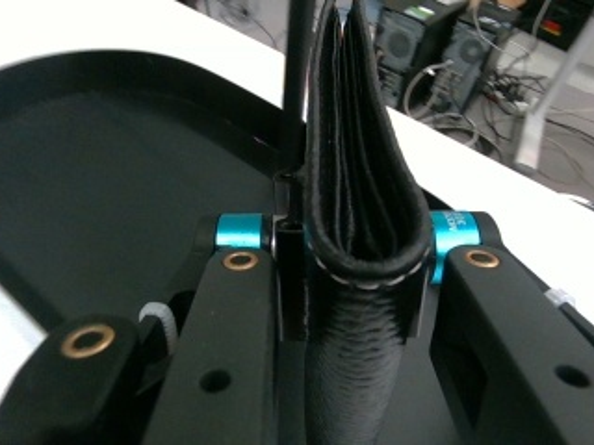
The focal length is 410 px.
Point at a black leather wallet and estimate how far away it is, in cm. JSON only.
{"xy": [368, 225], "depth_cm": 9.2}
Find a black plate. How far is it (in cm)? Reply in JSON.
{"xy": [97, 145], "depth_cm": 22.7}
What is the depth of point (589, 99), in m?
1.719
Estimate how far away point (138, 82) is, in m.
0.260
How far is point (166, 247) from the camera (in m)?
0.187
